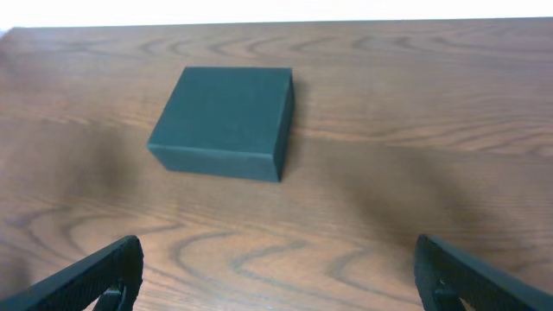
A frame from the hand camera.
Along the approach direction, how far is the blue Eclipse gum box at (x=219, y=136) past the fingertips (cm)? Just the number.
31.9
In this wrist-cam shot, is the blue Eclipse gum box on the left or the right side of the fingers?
left
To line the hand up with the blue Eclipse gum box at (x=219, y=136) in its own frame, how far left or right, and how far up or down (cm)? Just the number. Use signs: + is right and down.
(-8.2, 7.9)
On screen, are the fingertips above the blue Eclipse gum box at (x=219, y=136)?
no
